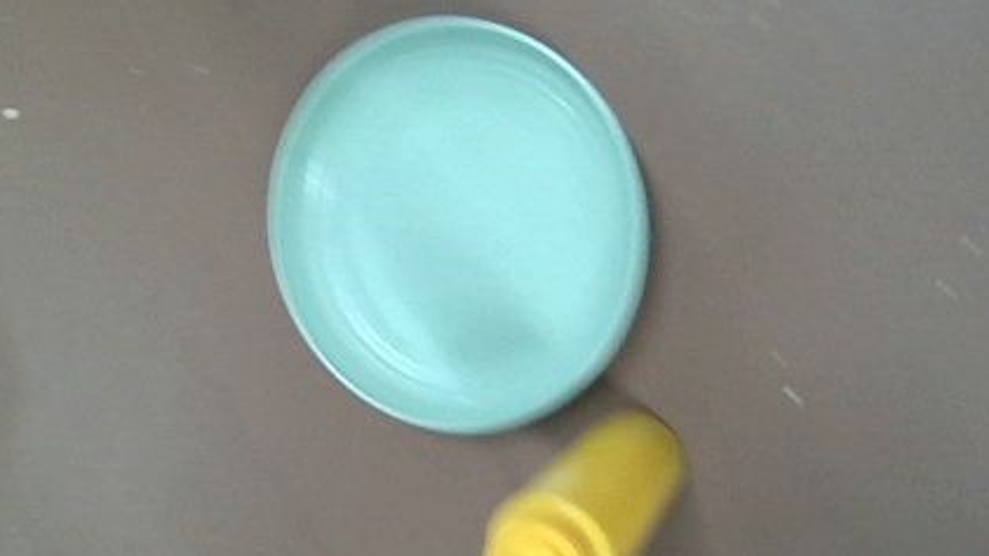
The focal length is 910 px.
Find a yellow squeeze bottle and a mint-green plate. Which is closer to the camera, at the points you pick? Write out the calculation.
Yellow squeeze bottle: at (567, 538), depth ≈ 31.7 cm
Mint-green plate: at (456, 209), depth ≈ 46.0 cm
Compare the depths: 31.7 < 46.0
Closer to the camera: yellow squeeze bottle
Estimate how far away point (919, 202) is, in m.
0.376
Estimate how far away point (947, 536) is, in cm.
39.5
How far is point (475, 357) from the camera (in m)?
0.469
